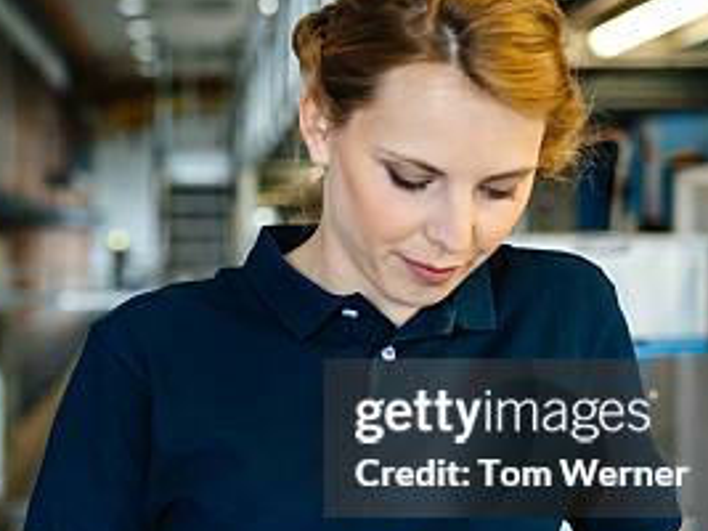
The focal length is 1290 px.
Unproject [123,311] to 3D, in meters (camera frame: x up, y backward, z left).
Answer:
(-0.05, -1.23, 0.22)

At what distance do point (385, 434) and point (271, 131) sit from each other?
29.1 feet

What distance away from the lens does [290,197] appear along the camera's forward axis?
1.56 metres

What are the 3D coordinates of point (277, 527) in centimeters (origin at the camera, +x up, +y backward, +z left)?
(-24, -120, 7)

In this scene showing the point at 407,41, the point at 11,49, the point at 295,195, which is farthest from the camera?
the point at 11,49

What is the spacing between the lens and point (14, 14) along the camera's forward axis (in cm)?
2128

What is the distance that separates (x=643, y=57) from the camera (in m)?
2.46

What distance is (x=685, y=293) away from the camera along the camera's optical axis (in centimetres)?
246

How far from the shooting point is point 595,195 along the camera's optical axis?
240 cm

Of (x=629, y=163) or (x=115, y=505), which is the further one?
(x=629, y=163)

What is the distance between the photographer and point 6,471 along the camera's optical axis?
12.2 metres

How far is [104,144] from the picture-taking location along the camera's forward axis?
33798mm

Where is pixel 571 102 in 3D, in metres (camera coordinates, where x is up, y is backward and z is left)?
(0.15, -1.25, -0.20)

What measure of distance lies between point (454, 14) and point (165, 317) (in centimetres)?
39

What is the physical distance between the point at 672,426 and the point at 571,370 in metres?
0.15

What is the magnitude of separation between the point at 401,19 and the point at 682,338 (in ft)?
4.72

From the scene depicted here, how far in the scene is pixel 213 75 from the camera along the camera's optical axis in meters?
30.1

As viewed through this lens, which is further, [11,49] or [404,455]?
[11,49]

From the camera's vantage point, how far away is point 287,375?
4.01 feet

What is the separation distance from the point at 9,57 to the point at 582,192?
71.0ft

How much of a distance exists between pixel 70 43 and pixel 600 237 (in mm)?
25975

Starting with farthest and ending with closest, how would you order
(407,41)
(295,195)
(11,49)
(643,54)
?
(11,49) > (643,54) > (295,195) > (407,41)
